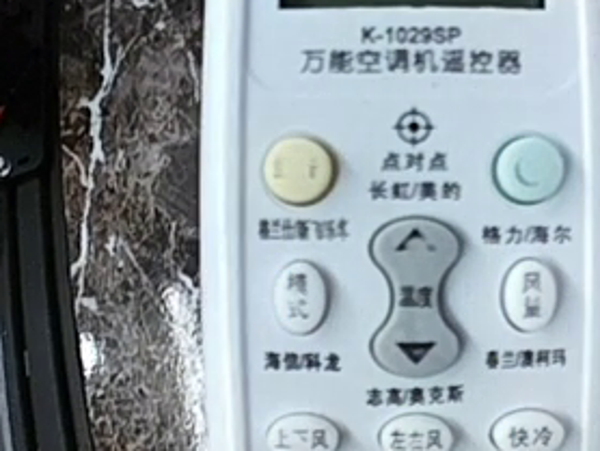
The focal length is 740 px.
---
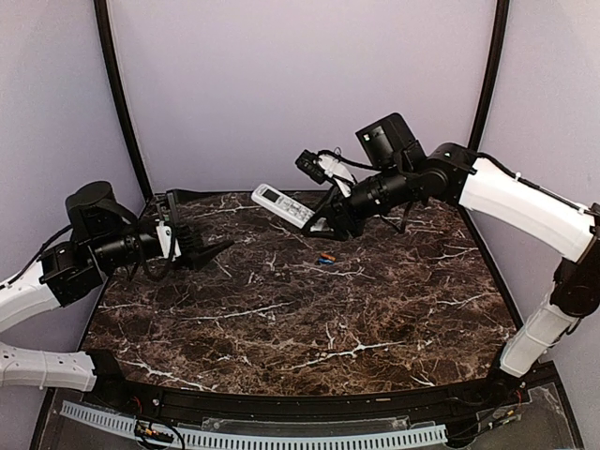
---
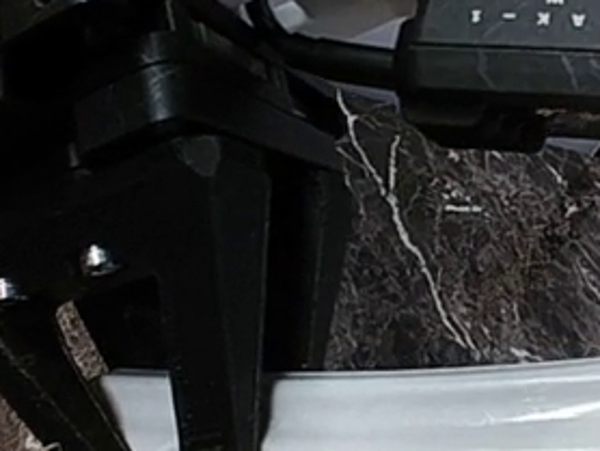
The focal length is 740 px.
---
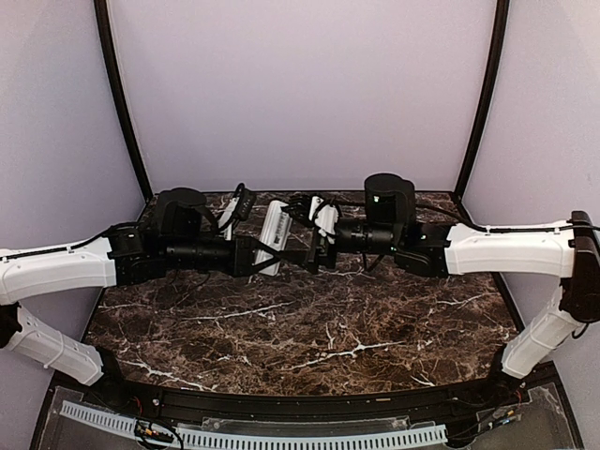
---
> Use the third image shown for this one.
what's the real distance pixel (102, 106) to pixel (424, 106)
1.9 in
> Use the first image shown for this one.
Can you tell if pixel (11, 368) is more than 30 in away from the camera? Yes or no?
no
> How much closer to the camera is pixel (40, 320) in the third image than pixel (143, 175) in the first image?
14.4 in
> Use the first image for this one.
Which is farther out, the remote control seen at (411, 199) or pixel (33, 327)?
pixel (33, 327)
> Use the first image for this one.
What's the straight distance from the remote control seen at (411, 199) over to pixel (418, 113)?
0.4 in
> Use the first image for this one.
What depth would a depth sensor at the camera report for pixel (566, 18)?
3.0 in
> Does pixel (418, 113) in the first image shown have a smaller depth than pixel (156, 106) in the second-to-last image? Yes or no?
yes
